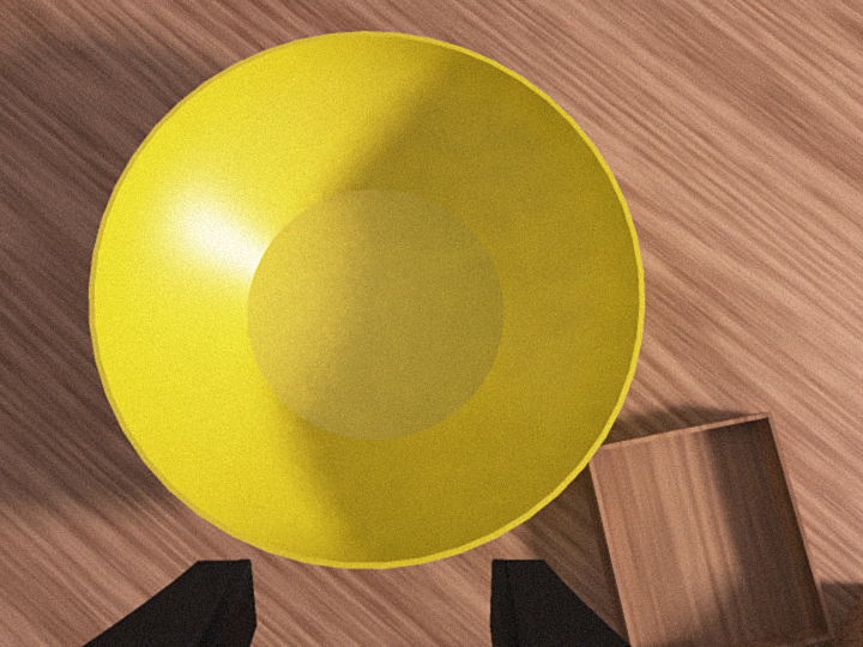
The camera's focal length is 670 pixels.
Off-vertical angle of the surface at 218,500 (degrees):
28
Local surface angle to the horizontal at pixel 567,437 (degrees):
59
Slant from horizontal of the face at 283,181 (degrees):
43
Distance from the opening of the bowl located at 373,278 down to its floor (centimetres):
4.4
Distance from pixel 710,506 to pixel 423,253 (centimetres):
13.9
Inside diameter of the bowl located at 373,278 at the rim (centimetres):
16.5
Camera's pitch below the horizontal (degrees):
78
